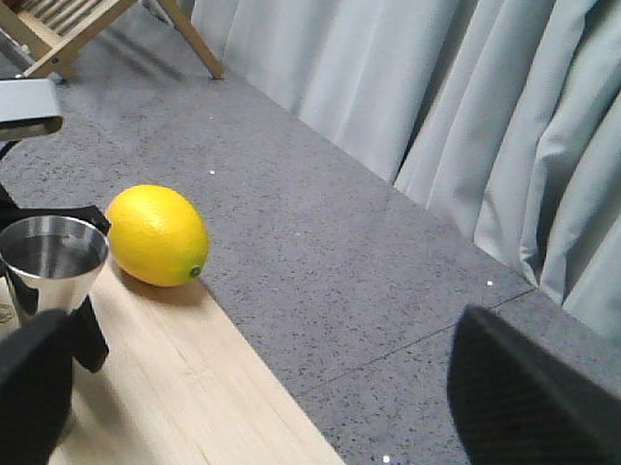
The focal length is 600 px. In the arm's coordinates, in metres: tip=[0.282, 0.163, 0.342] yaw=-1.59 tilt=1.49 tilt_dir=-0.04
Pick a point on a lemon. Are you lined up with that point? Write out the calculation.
Lemon: pixel (159, 234)
Going straight down, the gripper lands: below the picture
Gap right in the picture ≈ -0.042 m
Gap up in the picture ≈ 0.255 m
Picture right, in the arm's axes = (cos(yaw), sin(yaw)) = (cos(-1.59), sin(-1.59)) = (-0.019, -1.000)
Picture up, in the arm's axes = (-sin(yaw), cos(yaw)) = (1.000, -0.019)
Move = gap right * picture right + gap up * picture up = -0.042 * (-0.019, -1.000) + 0.255 * (1.000, -0.019) = (0.256, 0.037) m
New position = tip + move = (0.282, 0.163) + (0.256, 0.037) = (0.538, 0.200) m
Distance to move = sqrt(0.256^2 + 0.037^2) = 0.259 m
Lined up (within 0.02 m)? 0.259 >= 0.02, so no
